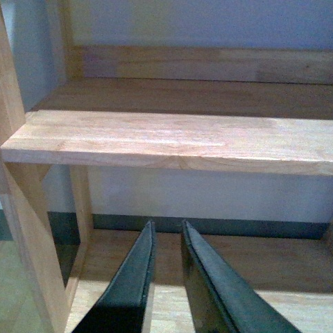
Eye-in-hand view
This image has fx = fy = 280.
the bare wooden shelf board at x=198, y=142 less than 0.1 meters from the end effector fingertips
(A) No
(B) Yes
(A)

